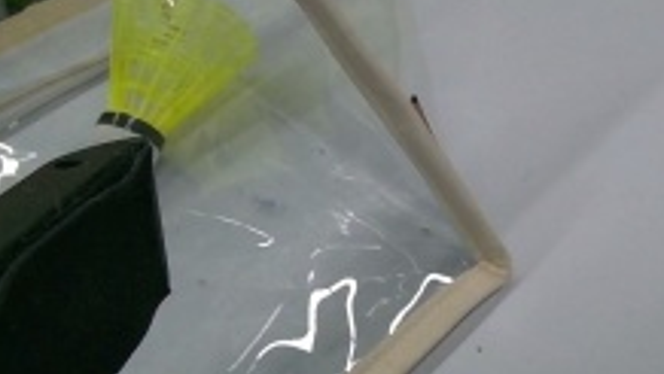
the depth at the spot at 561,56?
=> Approx. 0.274 m
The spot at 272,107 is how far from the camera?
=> Approx. 0.296 m
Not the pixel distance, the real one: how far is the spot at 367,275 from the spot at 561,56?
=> Approx. 0.135 m
